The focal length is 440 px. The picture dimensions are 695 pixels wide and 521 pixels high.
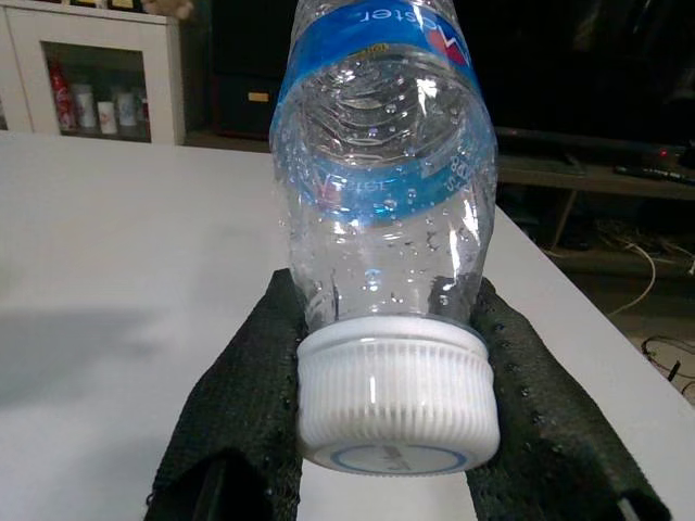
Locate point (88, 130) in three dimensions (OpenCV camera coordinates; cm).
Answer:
(-70.5, -34.1, 118.7)

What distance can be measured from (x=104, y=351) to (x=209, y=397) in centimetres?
23.9

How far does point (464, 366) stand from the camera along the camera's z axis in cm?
6.2

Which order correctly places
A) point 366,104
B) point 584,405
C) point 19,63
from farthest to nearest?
point 19,63
point 366,104
point 584,405

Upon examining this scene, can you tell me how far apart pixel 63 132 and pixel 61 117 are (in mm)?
38

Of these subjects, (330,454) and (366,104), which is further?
(366,104)

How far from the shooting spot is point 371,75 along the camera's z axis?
0.089 m

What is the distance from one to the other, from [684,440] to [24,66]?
4.542 feet

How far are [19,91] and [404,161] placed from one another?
1.353m

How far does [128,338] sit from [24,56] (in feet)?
3.719

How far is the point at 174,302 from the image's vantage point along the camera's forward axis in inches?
12.24

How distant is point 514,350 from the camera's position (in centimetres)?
7.0

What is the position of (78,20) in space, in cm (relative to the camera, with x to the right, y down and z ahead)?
(-61.9, -54.4, 100.6)

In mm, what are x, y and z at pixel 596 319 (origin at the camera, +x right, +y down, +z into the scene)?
(209, 53, 366)

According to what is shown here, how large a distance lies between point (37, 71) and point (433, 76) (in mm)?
1308

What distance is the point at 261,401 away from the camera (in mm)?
58

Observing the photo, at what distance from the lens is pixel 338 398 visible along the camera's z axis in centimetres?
6.0

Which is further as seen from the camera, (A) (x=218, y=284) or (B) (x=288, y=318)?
(A) (x=218, y=284)

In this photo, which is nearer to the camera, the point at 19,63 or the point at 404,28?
the point at 404,28

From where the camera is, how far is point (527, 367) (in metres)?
0.066

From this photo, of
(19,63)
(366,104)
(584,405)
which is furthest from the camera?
(19,63)

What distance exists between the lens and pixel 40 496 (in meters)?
0.182

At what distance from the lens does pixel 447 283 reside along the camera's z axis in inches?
2.94
